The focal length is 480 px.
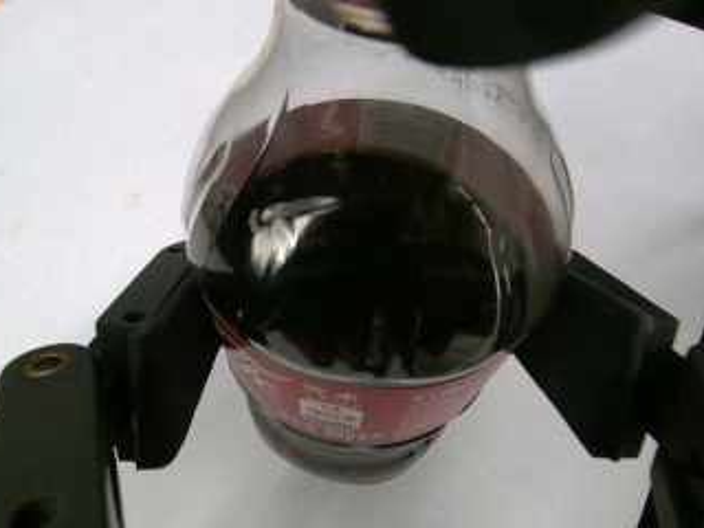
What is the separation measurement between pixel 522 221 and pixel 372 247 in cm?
2.5

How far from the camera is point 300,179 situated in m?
0.07

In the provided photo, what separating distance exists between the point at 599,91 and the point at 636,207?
0.10 metres

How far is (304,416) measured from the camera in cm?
8.5

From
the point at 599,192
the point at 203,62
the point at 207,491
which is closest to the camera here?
the point at 207,491

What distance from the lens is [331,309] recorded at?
0.230 ft

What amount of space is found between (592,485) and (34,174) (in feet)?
1.05

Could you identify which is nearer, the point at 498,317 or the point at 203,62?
the point at 498,317

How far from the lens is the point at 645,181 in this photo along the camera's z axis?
29.6 centimetres

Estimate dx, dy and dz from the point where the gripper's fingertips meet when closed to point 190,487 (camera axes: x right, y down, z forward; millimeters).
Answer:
(-70, 88, 76)

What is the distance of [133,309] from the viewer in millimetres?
77

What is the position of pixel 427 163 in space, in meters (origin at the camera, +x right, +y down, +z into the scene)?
(0.011, -0.014, 0.070)

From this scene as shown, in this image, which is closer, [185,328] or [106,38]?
[185,328]

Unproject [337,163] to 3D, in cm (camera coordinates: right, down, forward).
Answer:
(-0.2, -1.4, 6.9)

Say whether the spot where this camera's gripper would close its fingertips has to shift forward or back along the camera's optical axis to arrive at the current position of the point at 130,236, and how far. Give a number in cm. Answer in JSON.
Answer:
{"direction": "forward", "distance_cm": 13.5}

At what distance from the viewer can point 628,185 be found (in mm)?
293

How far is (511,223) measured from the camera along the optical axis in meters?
0.07

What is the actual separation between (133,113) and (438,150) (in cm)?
28.1

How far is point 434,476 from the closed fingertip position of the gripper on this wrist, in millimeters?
125

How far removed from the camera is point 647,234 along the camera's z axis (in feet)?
0.90

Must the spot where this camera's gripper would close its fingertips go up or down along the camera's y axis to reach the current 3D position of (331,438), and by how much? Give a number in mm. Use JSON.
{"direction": "down", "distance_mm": 31}

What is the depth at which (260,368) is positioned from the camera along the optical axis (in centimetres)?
7.9

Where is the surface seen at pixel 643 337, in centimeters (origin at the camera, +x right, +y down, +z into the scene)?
(4.5, 1.2, 7.6)

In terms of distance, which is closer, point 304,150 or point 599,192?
point 304,150

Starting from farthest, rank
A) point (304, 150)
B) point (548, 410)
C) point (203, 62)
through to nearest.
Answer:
point (203, 62) > point (548, 410) > point (304, 150)

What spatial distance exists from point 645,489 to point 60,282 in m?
0.28

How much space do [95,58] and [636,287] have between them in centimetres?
36.5
